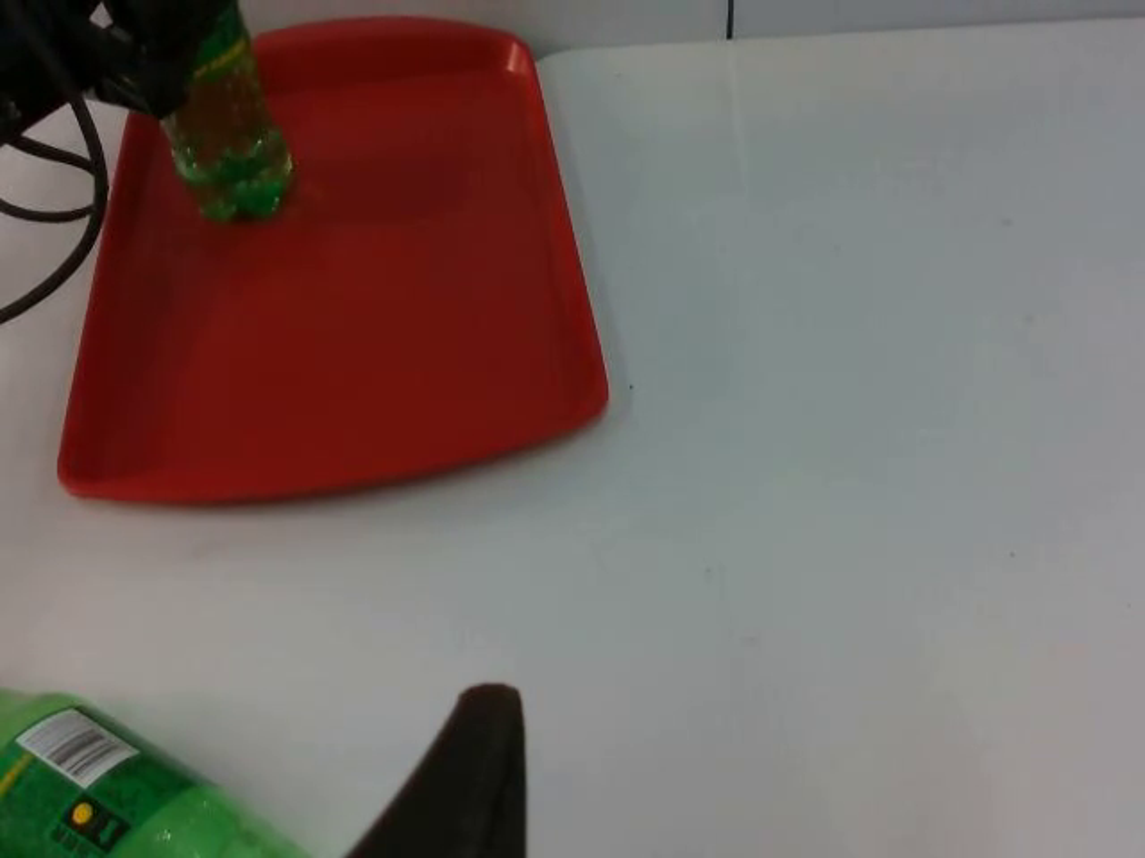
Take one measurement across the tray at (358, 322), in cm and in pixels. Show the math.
Physical size ~ 25.7 cm
Edge pixels: (87, 304), (567, 212)
Size in pixels = sqrt((567 - 87)**2 + (304 - 212)**2) = 489 px
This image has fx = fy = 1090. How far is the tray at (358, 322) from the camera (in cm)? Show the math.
Distance from the camera = focal length * physical size / size in pixels = 1090 * 25.7 / 489 = 57.3 cm
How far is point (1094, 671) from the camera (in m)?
0.416
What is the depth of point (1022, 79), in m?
0.669
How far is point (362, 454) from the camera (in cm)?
50.6
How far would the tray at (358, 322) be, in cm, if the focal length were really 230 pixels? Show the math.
Distance from the camera = focal length * physical size / size in pixels = 230 * 25.7 / 489 = 12.1 cm
